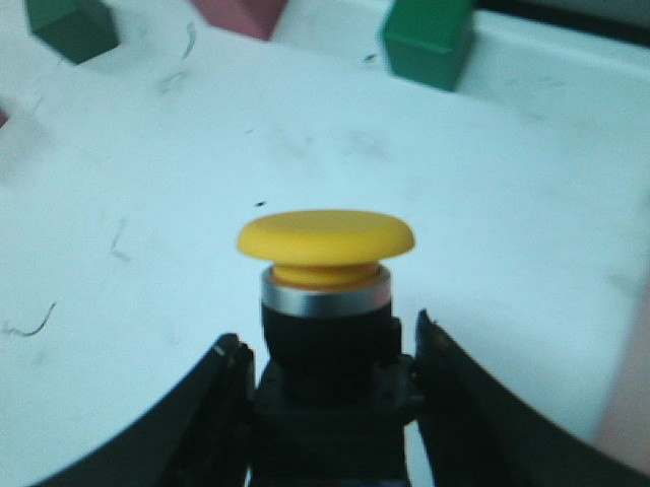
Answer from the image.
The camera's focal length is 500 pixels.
What depth would a depth sensor at the camera report for the spot at (x=377, y=293)?
Answer: ~10.2 cm
I want to know how far the button at (x=327, y=305) is from the camera.
Answer: ~9.8 cm
Estimate depth: the spot at (x=233, y=61).
Answer: ~40.2 cm
Which sits in front relative to the camera, the spot at (x=645, y=167) or the spot at (x=442, y=404)?
Answer: The spot at (x=442, y=404)
How much is the distance from the button at (x=327, y=305) to the spot at (x=233, y=61)?
Answer: ~34.7 cm
From where this photo was taken, how far away is the spot at (x=329, y=423)?
Answer: ~9.8 cm
From where this photo was taken, how far away is the spot at (x=563, y=166)?
Answer: ~32.1 cm
What's the as-the-crow-flies distance from the spot at (x=466, y=430) to the spot at (x=442, y=404)?
Answer: ~0.8 cm
